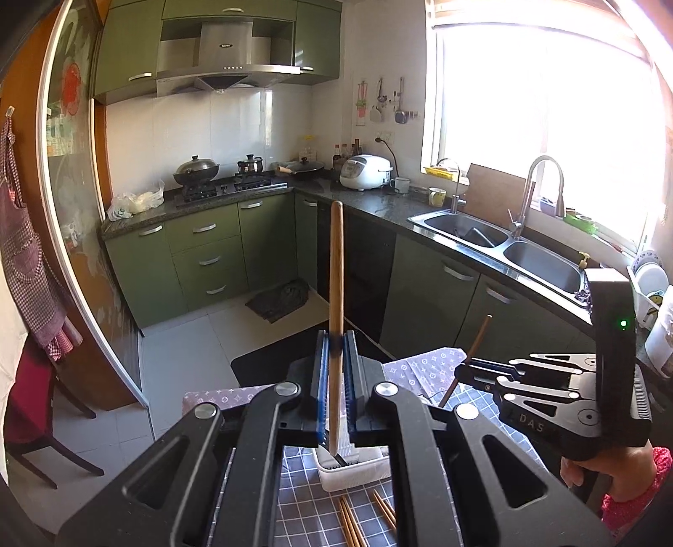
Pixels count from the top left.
which is deeper the wooden chopstick seen at (x=335, y=295) or the double sink seen at (x=505, y=240)

double sink

Range to the stove seen at (x=227, y=185), in cm? No need to be exact. Leave out the unit.

162

Quick one: depth of the point at (x=319, y=483), in cm? No need to be exact. Leave out the unit.

30

Tell me the distance between the camera and the white utensil tray seen at (x=353, y=474). (Unit: cm) No need to be exact. Leave out the unit.

23

Check if the point at (x=455, y=357) is closer to camera than the point at (x=475, y=134). Write 1 for yes and 0 for no.

1

